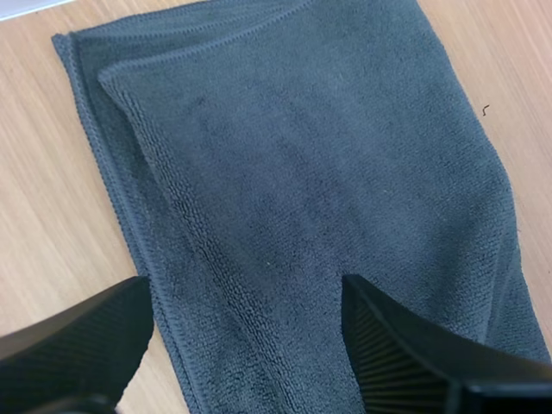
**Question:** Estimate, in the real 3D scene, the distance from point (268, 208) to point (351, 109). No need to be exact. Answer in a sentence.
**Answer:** The segment joining point (268, 208) and point (351, 109) has a length of 78 mm.

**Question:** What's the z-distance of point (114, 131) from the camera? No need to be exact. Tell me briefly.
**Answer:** Point (114, 131) appears at a camera distance of 156 mm.

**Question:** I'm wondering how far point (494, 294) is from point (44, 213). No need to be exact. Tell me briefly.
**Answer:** Straight-line distance, point (44, 213) to point (494, 294): 243 mm.

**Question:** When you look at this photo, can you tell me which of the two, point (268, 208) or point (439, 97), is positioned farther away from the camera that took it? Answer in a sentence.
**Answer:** Checking point (268, 208) against point (439, 97), the farther from the camera turns out to be point (439, 97).

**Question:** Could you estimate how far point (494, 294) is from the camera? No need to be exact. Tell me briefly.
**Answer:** The camera is separated from point (494, 294) by 199 mm.

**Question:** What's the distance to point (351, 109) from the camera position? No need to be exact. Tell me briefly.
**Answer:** Point (351, 109) sits 196 mm from the camera.

